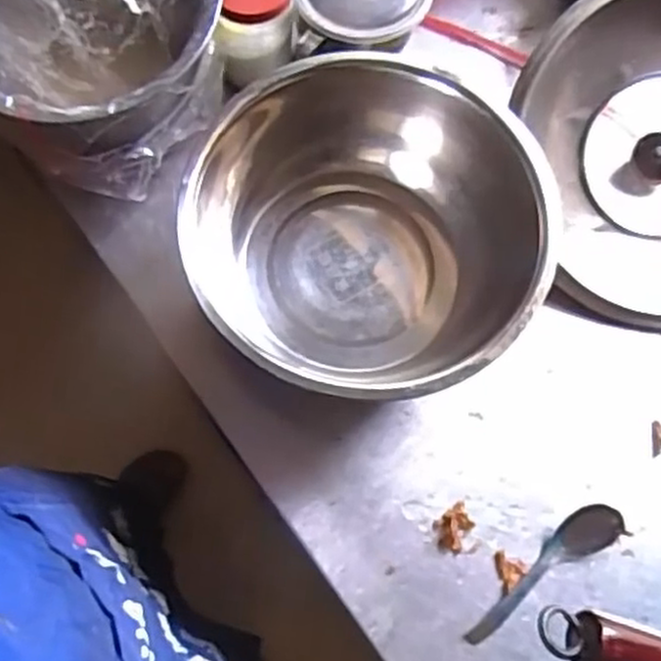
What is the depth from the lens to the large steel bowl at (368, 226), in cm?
70.6
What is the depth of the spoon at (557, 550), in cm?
66.6
